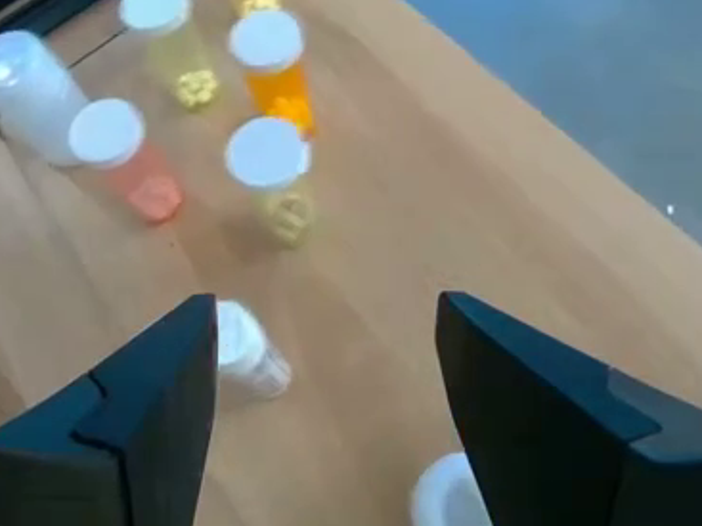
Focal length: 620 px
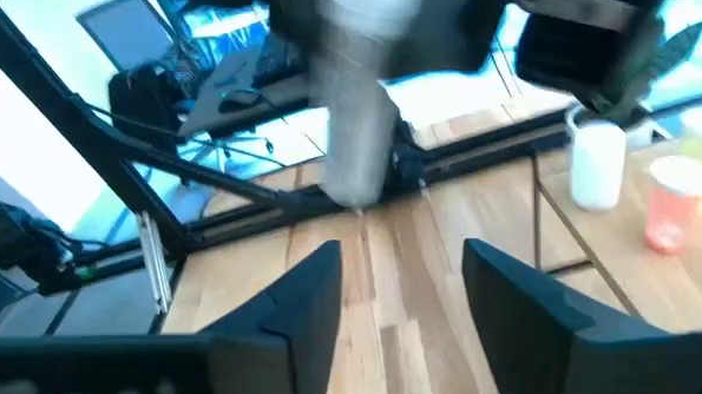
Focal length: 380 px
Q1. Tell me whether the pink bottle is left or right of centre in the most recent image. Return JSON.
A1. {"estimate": "right"}

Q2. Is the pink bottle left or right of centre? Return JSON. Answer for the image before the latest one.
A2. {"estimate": "left"}

